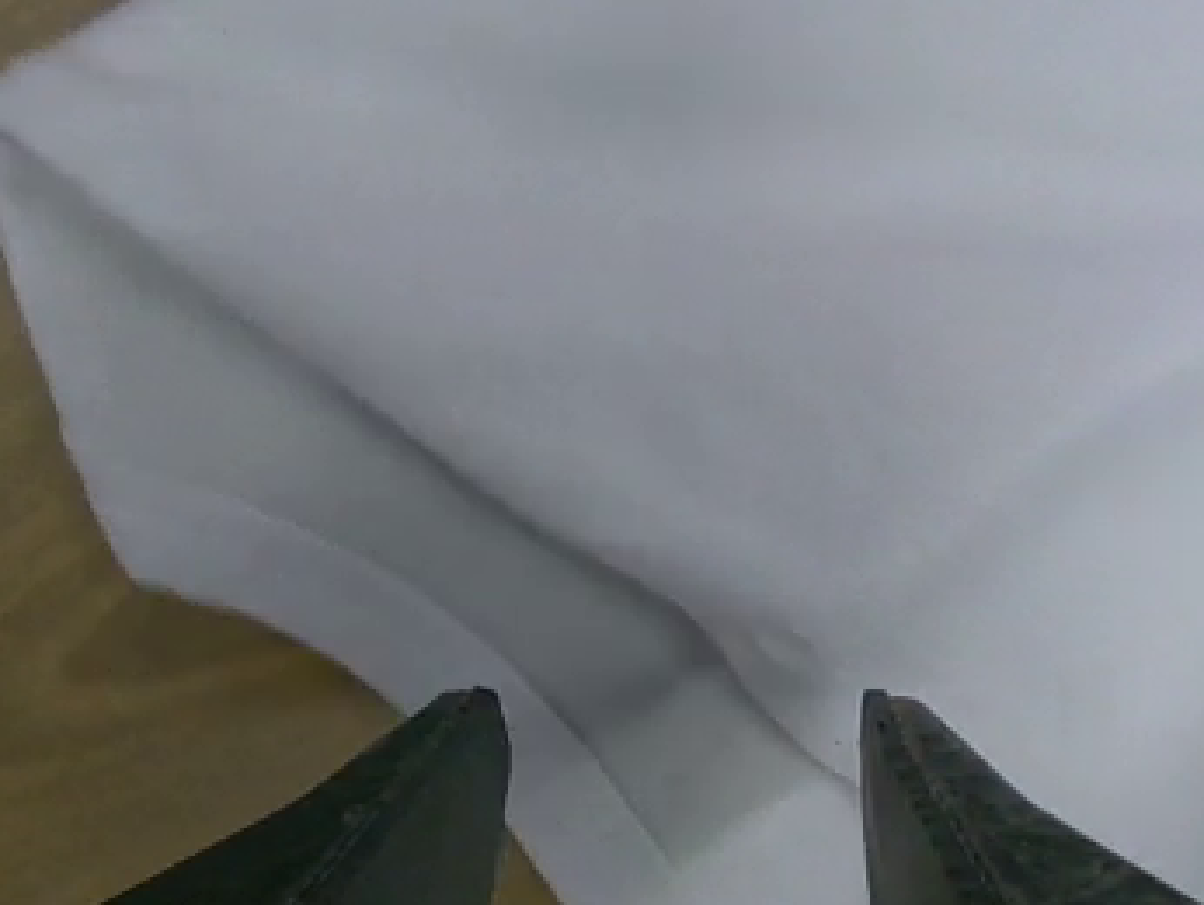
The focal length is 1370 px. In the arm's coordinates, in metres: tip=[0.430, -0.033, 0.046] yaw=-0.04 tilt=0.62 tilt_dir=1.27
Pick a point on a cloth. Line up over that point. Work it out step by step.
Cloth: pixel (1136, 238)
Where the gripper would land: (655, 652)
Offset right in the image ≈ 0.057 m
Offset up in the image ≈ 0.049 m
Image right, in the arm's axes = (cos(yaw), sin(yaw)) = (cos(-0.04), sin(-0.04)) = (0.999, -0.040)
Image up, in the arm's axes = (-sin(yaw), cos(yaw)) = (0.040, 0.999)
Move = offset right · image right + offset up · image up = 0.057 · (0.999, -0.040) + 0.049 · (0.040, 0.999) = (0.059, 0.047) m
Goal = tip + move = (0.430, -0.033) + (0.059, 0.047) = (0.489, 0.014) m
Length of the move = √(0.059² + 0.047²) = 0.075 m
Lined up before the move (within 0.02 m)? 0.075 ≥ 0.02, so no
